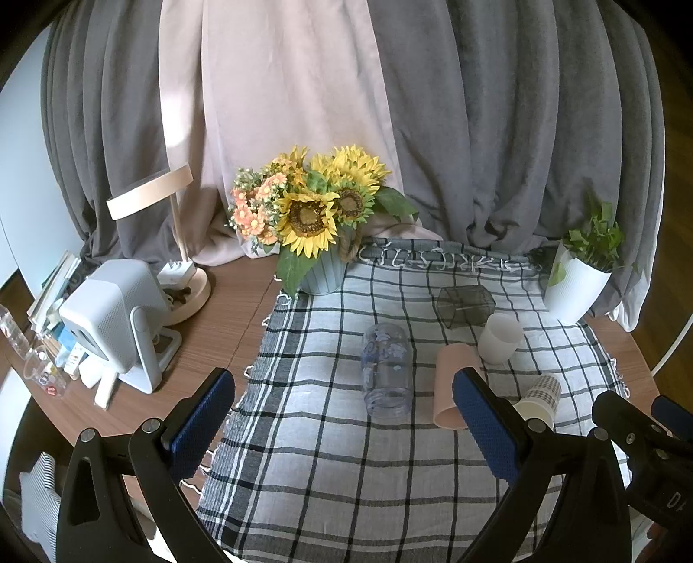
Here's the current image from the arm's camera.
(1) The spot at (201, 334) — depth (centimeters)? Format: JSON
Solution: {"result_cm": 45.2}
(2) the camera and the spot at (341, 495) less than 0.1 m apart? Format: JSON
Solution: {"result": false}
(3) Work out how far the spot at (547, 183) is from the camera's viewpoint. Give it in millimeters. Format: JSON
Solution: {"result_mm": 446}
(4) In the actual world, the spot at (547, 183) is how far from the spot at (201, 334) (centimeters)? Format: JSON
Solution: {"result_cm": 81.9}
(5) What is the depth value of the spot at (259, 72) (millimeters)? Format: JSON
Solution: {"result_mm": 343}
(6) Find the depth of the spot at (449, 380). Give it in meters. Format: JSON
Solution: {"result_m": 0.304}
